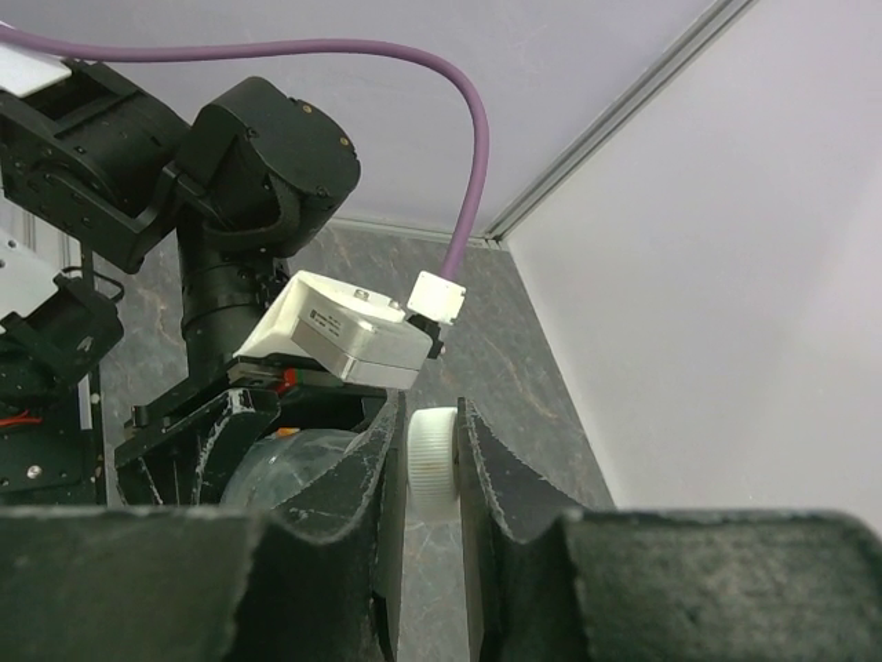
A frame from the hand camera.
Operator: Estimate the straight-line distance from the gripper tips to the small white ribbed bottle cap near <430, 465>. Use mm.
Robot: 17 millimetres
